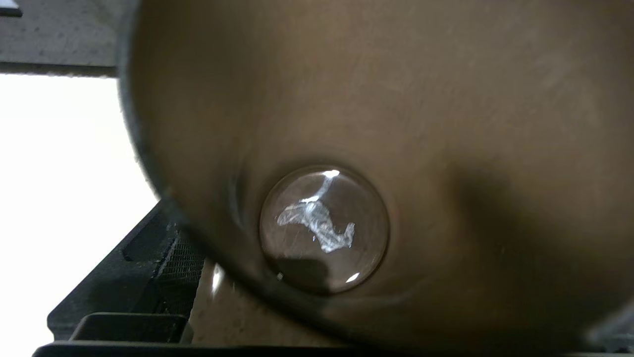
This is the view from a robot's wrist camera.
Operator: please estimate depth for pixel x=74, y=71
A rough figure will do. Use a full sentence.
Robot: From where the picture was taken, pixel x=74, y=71 is about 6in away.
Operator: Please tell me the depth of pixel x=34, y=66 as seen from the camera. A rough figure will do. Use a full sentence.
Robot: Pixel x=34, y=66 has a depth from the camera of 6in.
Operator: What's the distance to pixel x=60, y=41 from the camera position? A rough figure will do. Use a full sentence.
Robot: Pixel x=60, y=41 has a depth from the camera of 5in.
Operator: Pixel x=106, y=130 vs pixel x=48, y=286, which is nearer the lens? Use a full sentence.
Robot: Depth-wise, of pixel x=106, y=130 and pixel x=48, y=286, the nearer is pixel x=48, y=286.
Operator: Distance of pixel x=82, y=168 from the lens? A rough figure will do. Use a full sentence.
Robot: In this image, the depth of pixel x=82, y=168 is roughly 6in.
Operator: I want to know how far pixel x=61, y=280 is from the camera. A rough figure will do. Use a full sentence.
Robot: From where the picture was taken, pixel x=61, y=280 is about 5in away.
